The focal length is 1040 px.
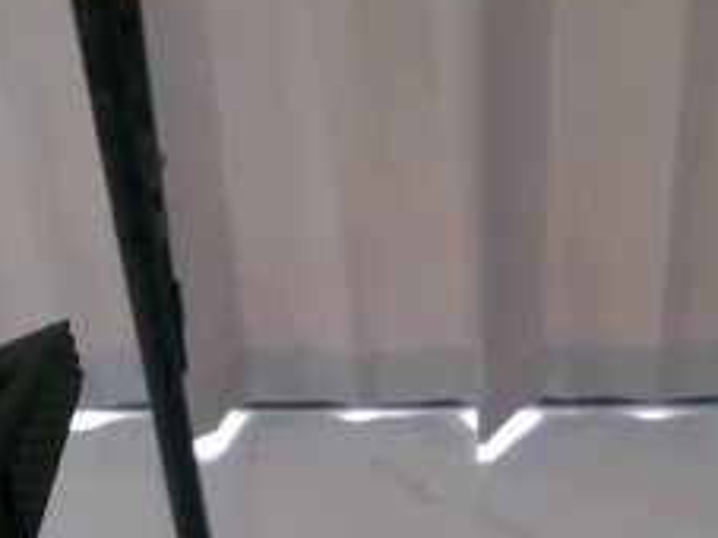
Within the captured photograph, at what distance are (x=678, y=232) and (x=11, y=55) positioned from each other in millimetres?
838

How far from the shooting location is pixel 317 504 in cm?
126.4

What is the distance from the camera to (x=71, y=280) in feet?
4.537

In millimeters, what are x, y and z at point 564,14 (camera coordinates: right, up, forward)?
(236, 285, 1191)

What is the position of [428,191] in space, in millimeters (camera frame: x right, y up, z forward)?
(90, 93, 1294)

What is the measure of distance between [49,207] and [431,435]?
0.582 meters

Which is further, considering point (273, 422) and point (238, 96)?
point (273, 422)

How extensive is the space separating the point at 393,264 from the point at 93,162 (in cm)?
39.5

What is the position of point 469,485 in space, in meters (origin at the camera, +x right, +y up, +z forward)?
(0.143, -0.276, 1.275)

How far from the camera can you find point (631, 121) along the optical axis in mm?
1236

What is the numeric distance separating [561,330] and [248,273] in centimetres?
42.5

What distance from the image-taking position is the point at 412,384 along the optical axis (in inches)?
55.69

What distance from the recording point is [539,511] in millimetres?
1222

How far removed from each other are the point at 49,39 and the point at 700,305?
87.2 cm

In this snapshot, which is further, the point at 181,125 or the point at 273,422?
the point at 273,422

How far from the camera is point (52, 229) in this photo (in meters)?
1.353

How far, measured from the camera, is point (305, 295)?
1.380 m

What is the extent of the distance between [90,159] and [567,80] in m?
0.585

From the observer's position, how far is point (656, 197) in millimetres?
1273

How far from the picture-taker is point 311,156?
1.291 meters
